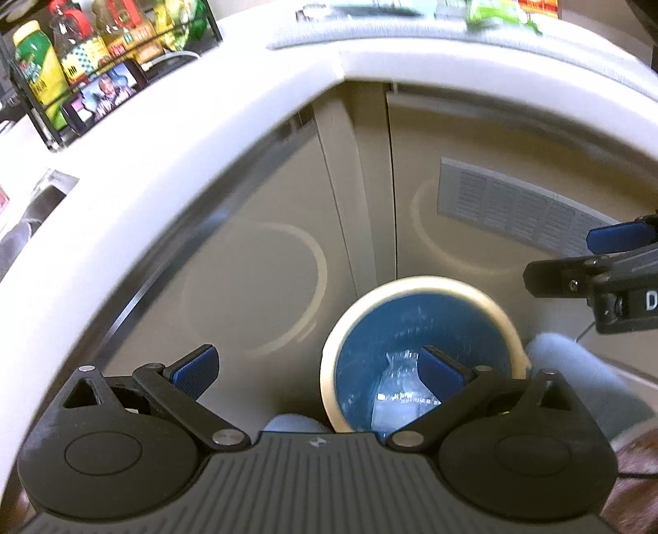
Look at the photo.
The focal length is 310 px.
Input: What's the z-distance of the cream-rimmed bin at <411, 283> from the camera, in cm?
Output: 42.9 cm
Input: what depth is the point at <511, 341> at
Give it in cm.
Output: 34.7 cm
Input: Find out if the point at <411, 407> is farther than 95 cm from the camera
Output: No
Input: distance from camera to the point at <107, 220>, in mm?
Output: 149 mm
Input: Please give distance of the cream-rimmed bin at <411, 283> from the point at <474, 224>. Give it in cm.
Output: 12.5 cm
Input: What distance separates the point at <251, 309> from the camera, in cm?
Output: 32.8 cm
